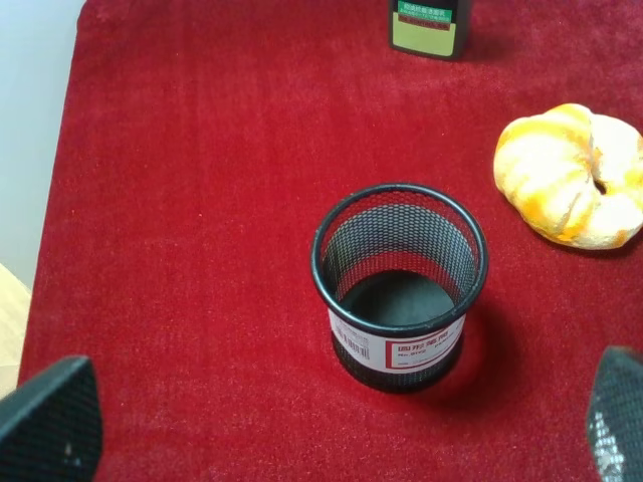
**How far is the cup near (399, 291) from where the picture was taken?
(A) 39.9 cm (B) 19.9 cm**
A

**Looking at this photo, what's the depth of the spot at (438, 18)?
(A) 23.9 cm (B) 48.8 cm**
B

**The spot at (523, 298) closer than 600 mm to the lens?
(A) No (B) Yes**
B

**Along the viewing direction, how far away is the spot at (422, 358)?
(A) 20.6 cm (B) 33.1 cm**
B

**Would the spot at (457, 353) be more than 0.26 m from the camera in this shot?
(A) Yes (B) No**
A

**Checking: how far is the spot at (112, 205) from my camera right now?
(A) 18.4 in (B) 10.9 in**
A

